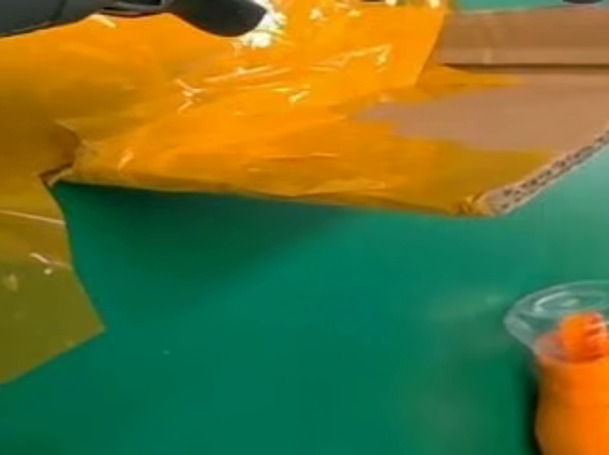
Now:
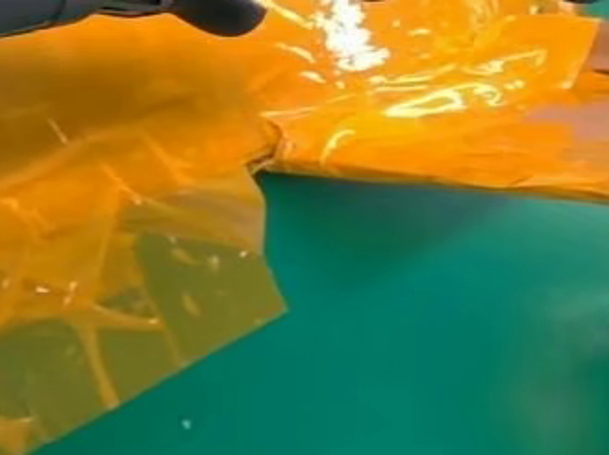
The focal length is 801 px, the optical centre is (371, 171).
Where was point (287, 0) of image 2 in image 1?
out of view
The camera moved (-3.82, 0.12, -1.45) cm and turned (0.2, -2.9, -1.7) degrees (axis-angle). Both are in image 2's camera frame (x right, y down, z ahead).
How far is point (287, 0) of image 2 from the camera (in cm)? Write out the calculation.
In image 1: out of view, so can't triangulate
Depth by eye ≈ 22.5 cm
